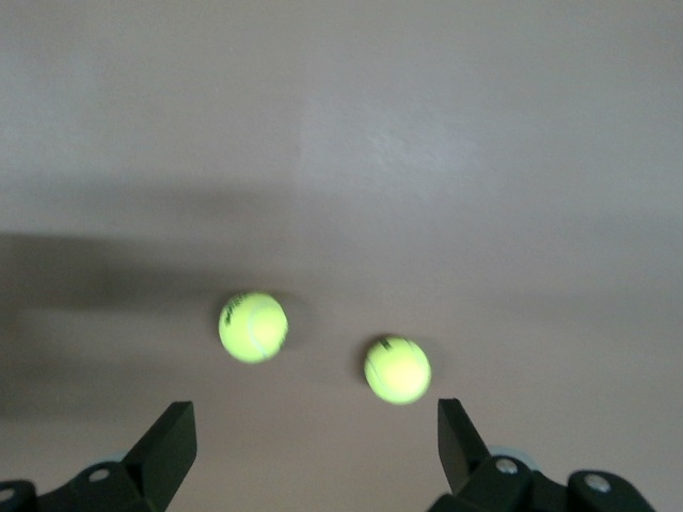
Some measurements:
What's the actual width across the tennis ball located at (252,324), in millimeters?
Around 65 millimeters.
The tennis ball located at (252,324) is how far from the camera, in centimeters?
Around 38.4 centimeters.
